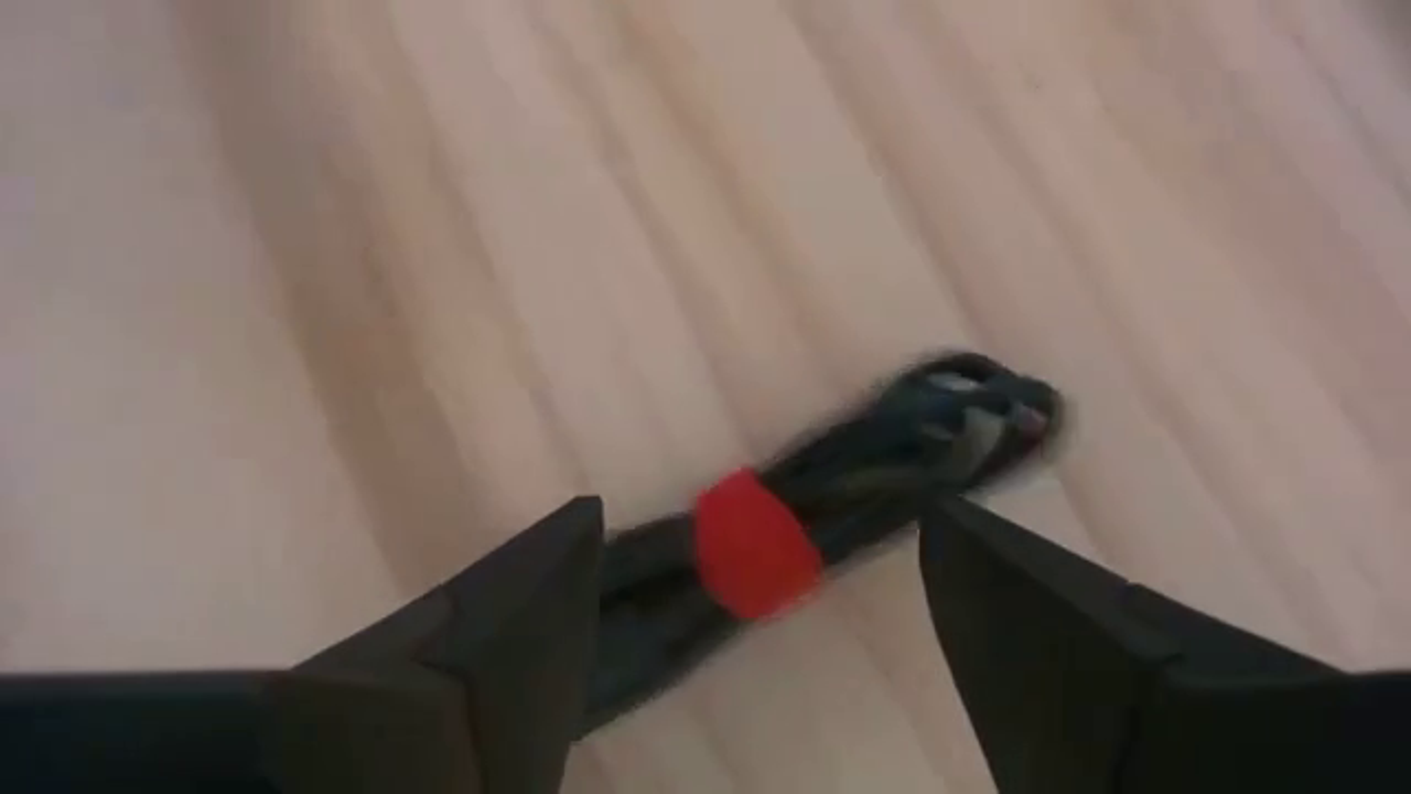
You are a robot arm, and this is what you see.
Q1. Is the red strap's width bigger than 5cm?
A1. no

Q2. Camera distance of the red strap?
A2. Approximately 13.3cm.

